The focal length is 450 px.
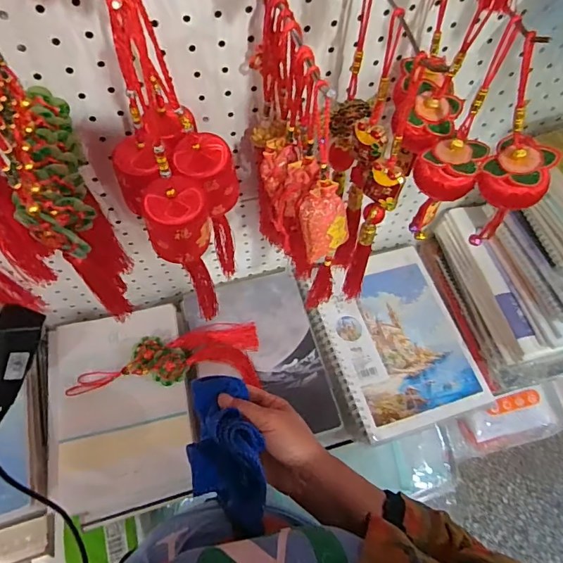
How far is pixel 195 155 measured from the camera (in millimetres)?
360

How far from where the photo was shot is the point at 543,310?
621 mm

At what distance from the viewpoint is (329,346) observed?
2.242 ft

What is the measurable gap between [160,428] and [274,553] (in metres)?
0.327

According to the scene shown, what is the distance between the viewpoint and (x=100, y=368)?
2.127 feet

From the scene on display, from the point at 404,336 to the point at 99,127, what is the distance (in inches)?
20.35

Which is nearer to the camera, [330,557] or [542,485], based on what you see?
[330,557]

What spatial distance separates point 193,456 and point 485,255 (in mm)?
514

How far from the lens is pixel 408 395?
662mm

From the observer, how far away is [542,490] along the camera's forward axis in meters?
1.356

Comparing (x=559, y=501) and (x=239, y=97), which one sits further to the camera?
(x=559, y=501)

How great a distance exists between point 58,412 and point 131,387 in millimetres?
104

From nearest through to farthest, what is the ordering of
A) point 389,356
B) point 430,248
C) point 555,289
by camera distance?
1. point 555,289
2. point 389,356
3. point 430,248

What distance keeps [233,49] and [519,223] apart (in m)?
0.456

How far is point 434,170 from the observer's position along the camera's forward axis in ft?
1.261

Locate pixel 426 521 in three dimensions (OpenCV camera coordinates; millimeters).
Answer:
(139, 231, 429)

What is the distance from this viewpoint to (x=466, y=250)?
71.5 centimetres

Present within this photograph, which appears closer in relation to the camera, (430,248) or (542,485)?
(430,248)

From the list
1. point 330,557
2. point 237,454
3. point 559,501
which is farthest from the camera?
point 559,501

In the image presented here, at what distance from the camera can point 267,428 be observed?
17.31 inches

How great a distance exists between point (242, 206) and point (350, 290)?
0.582 feet

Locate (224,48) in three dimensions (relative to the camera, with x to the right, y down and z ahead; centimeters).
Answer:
(-4.8, -19.8, 38.0)

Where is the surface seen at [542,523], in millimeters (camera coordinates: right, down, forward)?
(765, 712, 1312)
